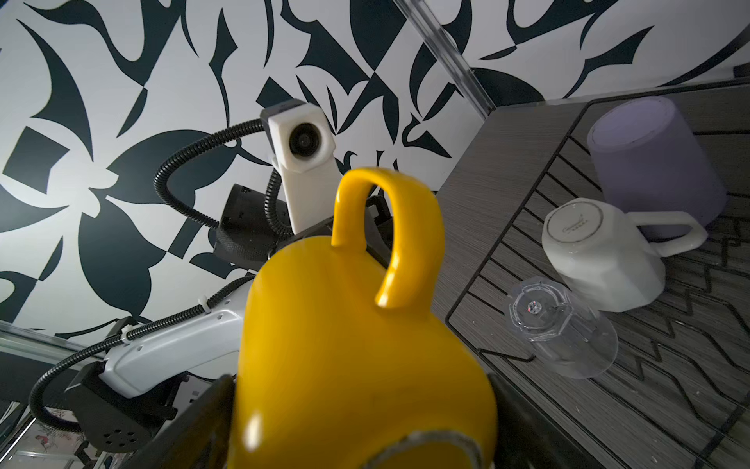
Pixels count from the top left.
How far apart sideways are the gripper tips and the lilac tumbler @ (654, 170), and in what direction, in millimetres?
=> 260 to the right
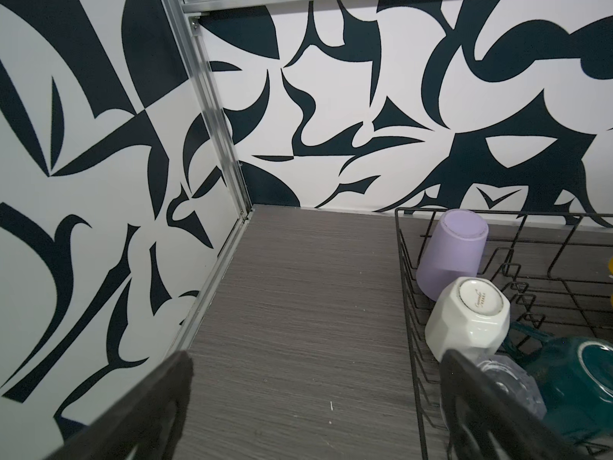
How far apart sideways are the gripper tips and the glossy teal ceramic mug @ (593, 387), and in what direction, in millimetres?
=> 249 to the right
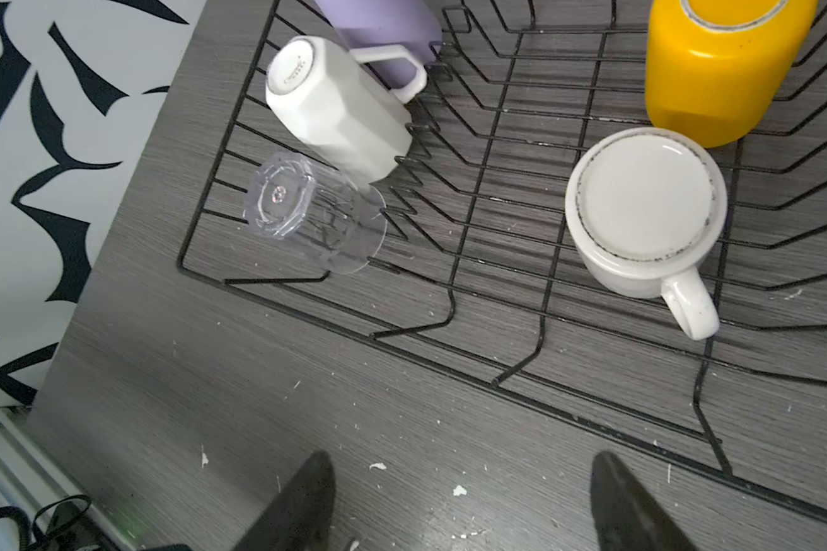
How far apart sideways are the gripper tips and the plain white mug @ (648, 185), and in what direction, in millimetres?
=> 96 to the right
